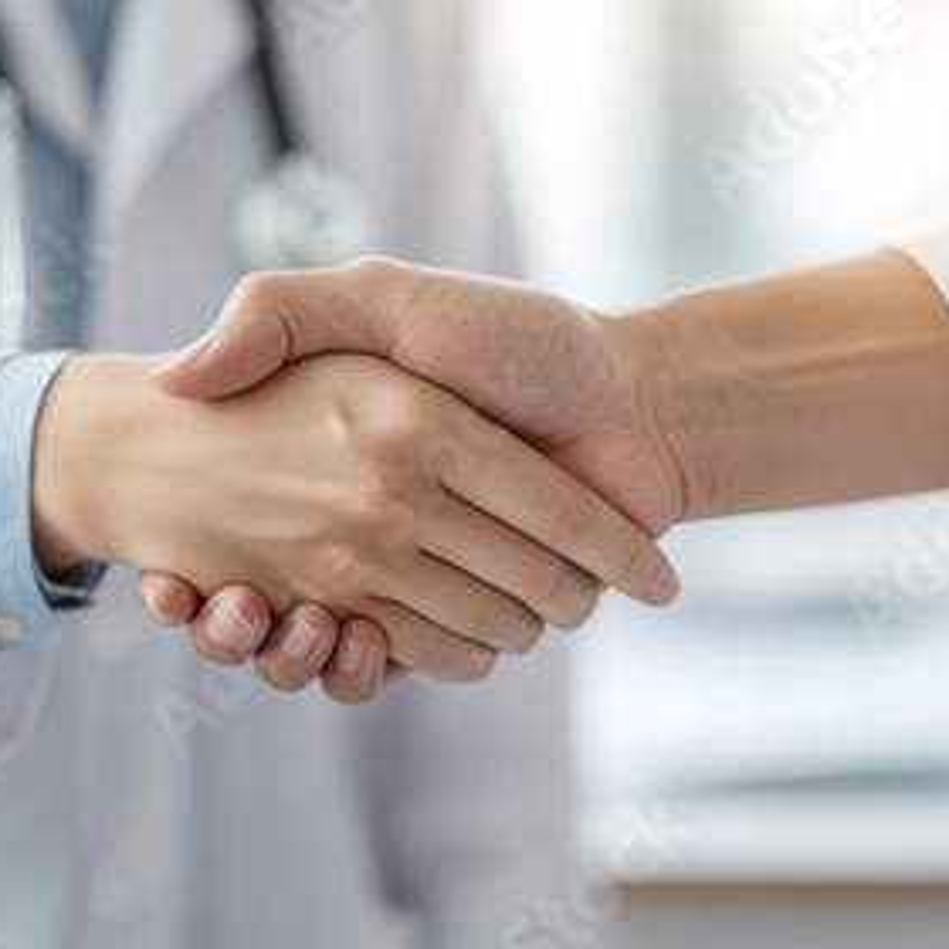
Give your best guess for how wide the stethoscope chest piece located at [303, 218] is. [meters]
0.041
What is the distance between the camera and the stethoscope chest piece located at [303, 218] in meters?
0.967
